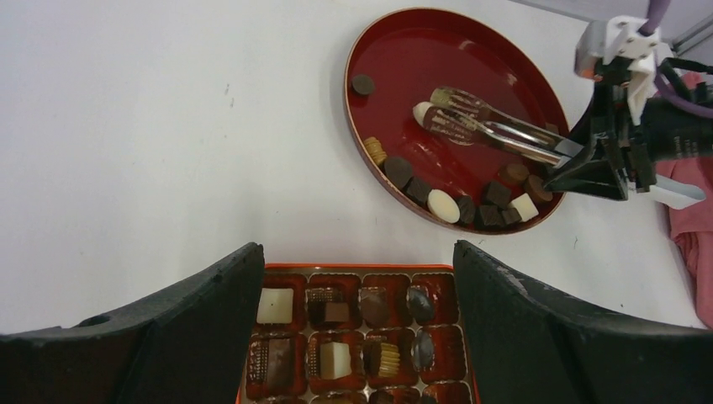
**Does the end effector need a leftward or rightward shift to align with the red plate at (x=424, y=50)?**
Right.

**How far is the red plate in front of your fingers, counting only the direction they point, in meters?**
0.36 m.

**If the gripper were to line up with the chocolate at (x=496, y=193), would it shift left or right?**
Right.

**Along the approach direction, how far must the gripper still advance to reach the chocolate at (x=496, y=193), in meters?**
0.18 m.

